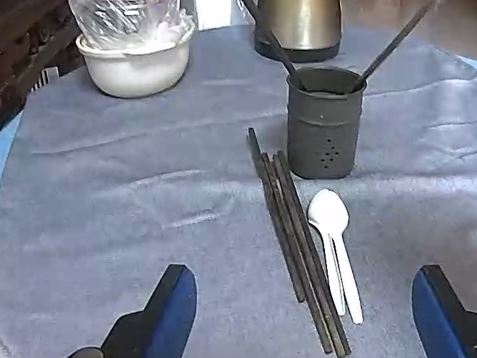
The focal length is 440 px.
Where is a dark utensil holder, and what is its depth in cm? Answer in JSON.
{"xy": [323, 120], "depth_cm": 42.7}
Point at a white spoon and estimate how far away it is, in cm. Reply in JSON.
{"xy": [327, 211], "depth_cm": 41.3}
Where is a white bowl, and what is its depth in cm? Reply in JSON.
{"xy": [121, 75], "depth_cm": 57.4}
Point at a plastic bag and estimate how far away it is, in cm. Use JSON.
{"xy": [128, 17], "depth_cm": 54.0}
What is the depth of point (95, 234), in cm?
37.7
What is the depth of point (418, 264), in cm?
37.4
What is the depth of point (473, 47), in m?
2.835
